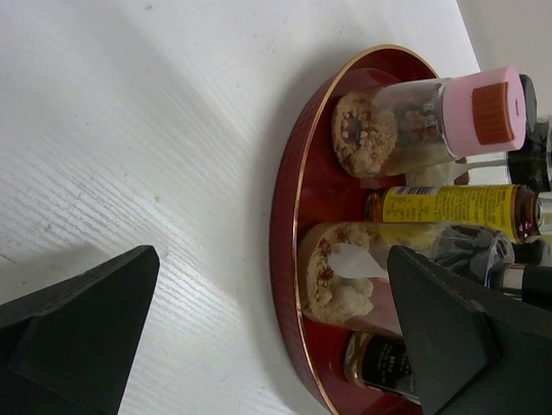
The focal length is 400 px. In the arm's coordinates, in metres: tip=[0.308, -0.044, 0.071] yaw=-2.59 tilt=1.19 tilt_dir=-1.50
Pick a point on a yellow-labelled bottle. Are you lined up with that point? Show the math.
Yellow-labelled bottle: pixel (444, 204)
Going straight down, the gripper lands at: (180, 253)
Gap right in the image ~ 0.151 m
Gap up in the image ~ 0.028 m
Image right, in the arm's axes = (cos(yaw), sin(yaw)) = (cos(-2.59), sin(-2.59)) = (-0.852, -0.524)
Image up, in the arm's axes = (-sin(yaw), cos(yaw)) = (0.524, -0.852)
Move = gap right * image right + gap up * image up = 0.151 * (-0.852, -0.524) + 0.028 * (0.524, -0.852) = (-0.114, -0.103) m
Goal = tip + move = (0.308, -0.044) + (-0.114, -0.103) = (0.194, -0.147) m
Length of the move = sqrt((-0.114)**2 + (-0.103)**2) = 0.154 m
Lined up (within 0.02 m)? 0.154 >= 0.02, so no
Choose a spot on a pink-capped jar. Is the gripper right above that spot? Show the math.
Pink-capped jar: pixel (474, 113)
Going straight down, the gripper lands at: (180, 253)
Gap right in the image ~ 0.114 m
Gap up in the image ~ 0.073 m
Image right, in the arm's axes = (cos(yaw), sin(yaw)) = (cos(-2.59), sin(-2.59)) = (-0.852, -0.524)
Image up, in the arm's axes = (-sin(yaw), cos(yaw)) = (0.524, -0.852)
Move = gap right * image right + gap up * image up = 0.114 * (-0.852, -0.524) + 0.073 * (0.524, -0.852) = (-0.059, -0.122) m
Goal = tip + move = (0.308, -0.044) + (-0.059, -0.122) = (0.249, -0.166) m
Length of the move = sqrt((-0.059)**2 + (-0.122)**2) = 0.136 m
Lined up (within 0.02 m)? 0.136 >= 0.02, so no
